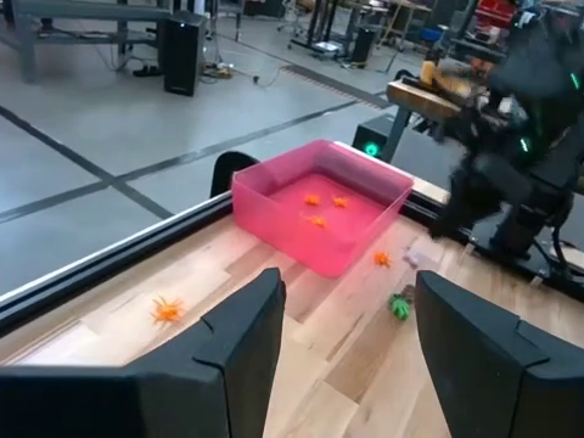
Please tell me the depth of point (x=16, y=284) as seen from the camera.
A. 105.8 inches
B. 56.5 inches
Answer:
B
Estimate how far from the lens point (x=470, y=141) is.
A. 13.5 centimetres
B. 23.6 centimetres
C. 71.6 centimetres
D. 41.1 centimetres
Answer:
D
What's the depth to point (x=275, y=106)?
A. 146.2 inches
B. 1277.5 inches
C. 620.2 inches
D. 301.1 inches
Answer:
A
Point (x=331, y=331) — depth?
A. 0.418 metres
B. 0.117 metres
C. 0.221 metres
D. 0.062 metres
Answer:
A
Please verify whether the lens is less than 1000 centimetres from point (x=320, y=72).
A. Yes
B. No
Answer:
A
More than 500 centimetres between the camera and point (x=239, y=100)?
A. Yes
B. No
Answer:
B
